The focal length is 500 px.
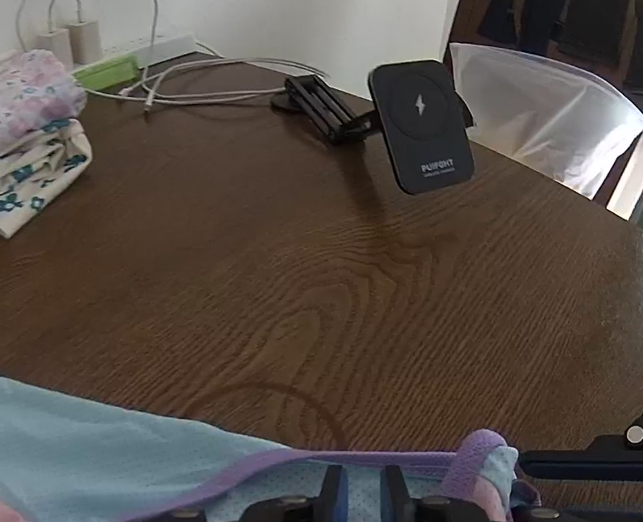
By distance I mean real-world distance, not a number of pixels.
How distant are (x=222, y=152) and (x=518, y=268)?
0.250m

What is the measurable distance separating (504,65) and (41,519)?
0.731 metres

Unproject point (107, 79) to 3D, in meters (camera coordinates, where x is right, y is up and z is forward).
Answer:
(-0.266, 0.236, 0.556)

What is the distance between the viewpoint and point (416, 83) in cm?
31.5

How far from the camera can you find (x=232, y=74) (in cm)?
57.2

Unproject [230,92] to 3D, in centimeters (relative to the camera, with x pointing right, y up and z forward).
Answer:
(-9.3, 17.2, 47.9)

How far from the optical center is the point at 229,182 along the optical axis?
0.367 meters

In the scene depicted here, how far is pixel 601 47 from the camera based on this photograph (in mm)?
653

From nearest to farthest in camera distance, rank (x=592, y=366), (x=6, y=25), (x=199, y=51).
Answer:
1. (x=592, y=366)
2. (x=6, y=25)
3. (x=199, y=51)

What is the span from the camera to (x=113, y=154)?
41.0cm

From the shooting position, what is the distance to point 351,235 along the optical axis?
31.6cm

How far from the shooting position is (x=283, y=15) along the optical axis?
0.812 meters

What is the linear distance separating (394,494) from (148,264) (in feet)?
0.744

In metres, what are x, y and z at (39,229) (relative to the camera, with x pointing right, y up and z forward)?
(-0.207, 0.033, 0.326)

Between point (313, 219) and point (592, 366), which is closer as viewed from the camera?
point (592, 366)

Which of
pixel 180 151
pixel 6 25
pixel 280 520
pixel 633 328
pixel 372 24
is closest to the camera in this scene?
pixel 280 520

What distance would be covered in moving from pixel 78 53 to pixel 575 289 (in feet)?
2.021

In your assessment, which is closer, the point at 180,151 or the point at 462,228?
the point at 462,228

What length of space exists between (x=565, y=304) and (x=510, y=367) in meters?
0.072

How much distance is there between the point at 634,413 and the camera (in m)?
0.215

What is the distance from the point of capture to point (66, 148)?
0.378 meters

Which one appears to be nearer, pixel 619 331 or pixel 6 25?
pixel 619 331

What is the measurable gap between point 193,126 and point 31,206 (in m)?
0.173
